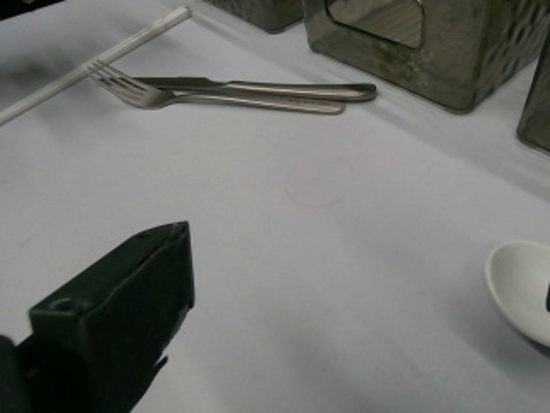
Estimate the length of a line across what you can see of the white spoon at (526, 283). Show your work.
Physical size ≈ 3.9 cm
Endpoints: (512, 241), (547, 345)
Apparent size = √((547 − 512)² + (345 − 241)²) = 110 px
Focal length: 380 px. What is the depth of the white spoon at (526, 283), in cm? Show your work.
Distance = focal length × physical size / apparent size = 380 × 3.9 / 110 = 13.5 cm
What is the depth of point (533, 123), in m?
0.197
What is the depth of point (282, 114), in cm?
25.1
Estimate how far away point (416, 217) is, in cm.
18.2
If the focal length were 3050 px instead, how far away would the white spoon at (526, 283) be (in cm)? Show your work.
Distance = focal length × physical size / apparent size = 3050 × 3.9 / 110 = 108.1 cm
